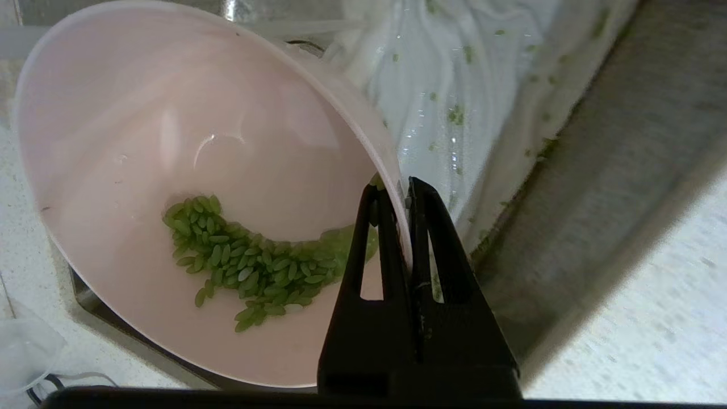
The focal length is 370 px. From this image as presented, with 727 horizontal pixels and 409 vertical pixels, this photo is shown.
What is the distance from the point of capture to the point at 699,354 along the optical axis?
0.579 ft

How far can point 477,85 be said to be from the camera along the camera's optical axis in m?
0.372

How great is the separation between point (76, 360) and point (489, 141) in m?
0.551

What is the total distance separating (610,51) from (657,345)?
249mm

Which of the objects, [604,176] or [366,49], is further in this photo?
[366,49]

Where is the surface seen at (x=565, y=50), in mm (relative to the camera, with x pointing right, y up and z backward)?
(180, 139, -330)

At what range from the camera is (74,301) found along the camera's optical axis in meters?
0.404

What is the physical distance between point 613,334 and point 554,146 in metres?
0.220

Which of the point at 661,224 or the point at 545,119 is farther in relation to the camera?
the point at 545,119

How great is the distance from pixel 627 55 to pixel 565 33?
0.055 metres

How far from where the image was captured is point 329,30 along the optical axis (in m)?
0.401

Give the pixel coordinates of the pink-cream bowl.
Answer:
(142, 142)

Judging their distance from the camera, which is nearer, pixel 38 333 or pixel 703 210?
pixel 703 210

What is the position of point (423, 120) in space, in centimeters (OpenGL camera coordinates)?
(6.3, 9.1, -39.5)

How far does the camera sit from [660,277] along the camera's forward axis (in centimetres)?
17.0

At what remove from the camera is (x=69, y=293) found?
40.0 centimetres

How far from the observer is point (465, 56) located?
0.366 m

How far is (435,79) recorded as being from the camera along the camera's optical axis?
379 mm
